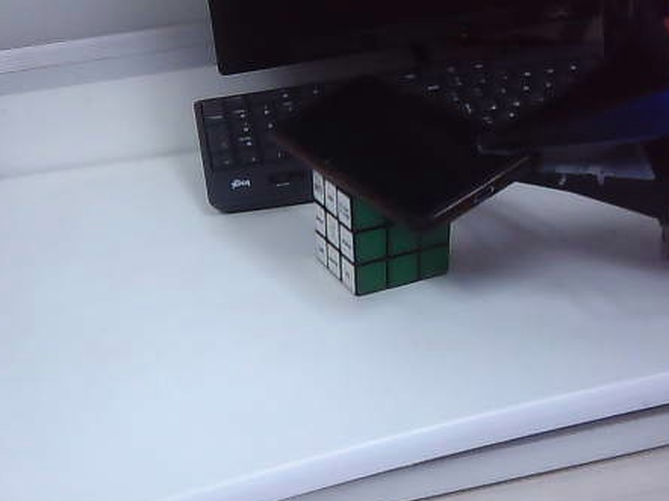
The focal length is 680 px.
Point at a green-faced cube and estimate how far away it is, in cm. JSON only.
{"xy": [376, 255], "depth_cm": 36.5}
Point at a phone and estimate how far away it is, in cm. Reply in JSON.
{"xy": [406, 156], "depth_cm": 34.4}
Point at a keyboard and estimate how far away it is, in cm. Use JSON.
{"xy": [250, 173], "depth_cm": 50.1}
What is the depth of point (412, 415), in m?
0.287
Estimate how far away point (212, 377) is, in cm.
32.5
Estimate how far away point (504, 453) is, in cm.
30.3
